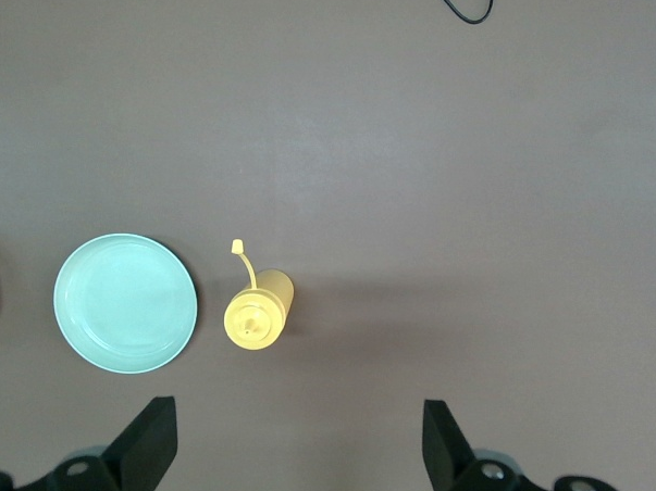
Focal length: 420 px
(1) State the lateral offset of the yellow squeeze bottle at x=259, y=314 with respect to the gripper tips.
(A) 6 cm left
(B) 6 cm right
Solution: (A)
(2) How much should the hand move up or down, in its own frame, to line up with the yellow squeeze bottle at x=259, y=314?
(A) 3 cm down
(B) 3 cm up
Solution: (A)
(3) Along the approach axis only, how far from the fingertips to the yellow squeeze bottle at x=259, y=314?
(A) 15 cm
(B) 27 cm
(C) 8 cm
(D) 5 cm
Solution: (B)
